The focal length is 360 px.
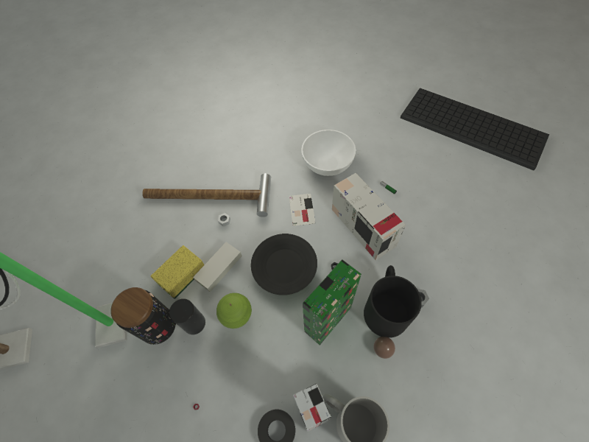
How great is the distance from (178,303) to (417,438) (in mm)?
482

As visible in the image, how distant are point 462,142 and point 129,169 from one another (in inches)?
34.69

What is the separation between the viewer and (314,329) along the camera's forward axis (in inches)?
25.57

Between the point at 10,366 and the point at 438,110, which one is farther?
the point at 438,110

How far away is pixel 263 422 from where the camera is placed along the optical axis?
634 mm

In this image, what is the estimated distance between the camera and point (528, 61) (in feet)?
3.67

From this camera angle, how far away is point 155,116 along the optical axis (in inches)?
41.68

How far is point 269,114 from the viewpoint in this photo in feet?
3.43

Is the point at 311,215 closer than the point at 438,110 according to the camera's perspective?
Yes

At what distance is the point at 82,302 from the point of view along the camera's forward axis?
0.64 meters

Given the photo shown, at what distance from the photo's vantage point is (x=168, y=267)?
77.0 cm

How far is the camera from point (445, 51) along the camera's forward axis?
45.61 inches

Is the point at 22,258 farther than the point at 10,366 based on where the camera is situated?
Yes

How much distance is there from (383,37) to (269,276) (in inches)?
35.88

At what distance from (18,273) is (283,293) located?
0.44m

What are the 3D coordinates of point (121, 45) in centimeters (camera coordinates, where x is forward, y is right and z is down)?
(124.3, -58.8, -59.8)

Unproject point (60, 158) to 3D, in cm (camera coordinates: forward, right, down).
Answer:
(99.2, -63.5, -17.1)
